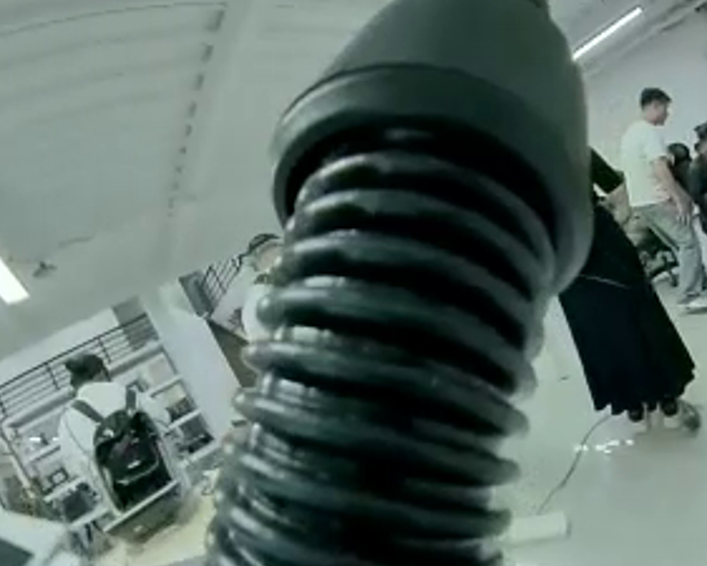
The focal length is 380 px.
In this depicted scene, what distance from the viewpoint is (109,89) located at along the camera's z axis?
2035 millimetres

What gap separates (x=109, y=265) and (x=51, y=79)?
2.31 m

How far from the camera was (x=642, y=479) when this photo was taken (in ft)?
4.00

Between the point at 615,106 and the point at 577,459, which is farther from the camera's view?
the point at 615,106

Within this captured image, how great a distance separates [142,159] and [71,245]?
1.06 m

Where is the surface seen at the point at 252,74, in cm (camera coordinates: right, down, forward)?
(-71.4, -157.1, 269.2)

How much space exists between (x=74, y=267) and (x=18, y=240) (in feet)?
2.64

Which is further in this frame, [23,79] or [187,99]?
[187,99]

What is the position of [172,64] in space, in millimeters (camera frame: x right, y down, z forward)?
(-1104, -1428, 2181)

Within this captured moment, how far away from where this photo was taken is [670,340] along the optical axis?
1375mm

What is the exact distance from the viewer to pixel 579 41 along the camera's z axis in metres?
4.09

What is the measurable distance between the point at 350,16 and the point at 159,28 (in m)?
1.39

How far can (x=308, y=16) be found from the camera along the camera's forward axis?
8.025 ft

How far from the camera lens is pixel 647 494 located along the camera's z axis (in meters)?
1.13

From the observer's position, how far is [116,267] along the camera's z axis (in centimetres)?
372.6

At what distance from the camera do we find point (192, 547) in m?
0.80

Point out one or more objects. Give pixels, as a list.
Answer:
- hose [358,456]

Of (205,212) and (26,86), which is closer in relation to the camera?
(26,86)
